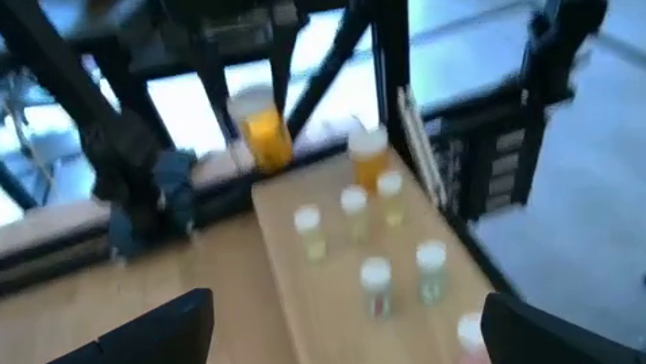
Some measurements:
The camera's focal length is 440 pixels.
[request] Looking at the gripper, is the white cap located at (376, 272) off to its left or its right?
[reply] right
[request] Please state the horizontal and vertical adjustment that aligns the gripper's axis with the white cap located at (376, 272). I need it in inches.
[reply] right: 1.9; down: 4.1
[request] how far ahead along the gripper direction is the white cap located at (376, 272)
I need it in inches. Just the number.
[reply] 9.9
